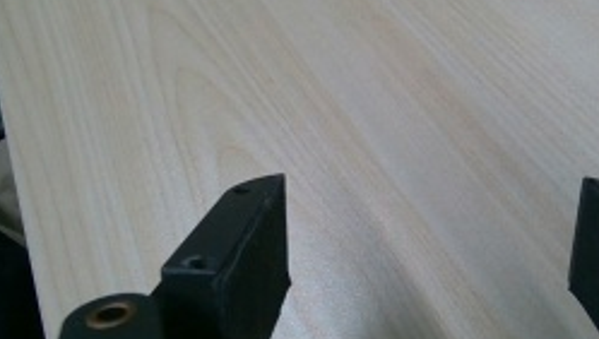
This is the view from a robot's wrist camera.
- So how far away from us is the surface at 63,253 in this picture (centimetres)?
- Somewhere near 16.9 cm.
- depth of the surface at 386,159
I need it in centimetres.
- Estimated at 14.3 cm.
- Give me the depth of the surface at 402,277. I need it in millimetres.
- About 125 mm from the camera.
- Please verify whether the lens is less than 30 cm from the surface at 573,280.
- Yes.
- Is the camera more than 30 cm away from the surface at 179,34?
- No.
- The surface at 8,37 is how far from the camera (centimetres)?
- Depth: 24.1 cm.
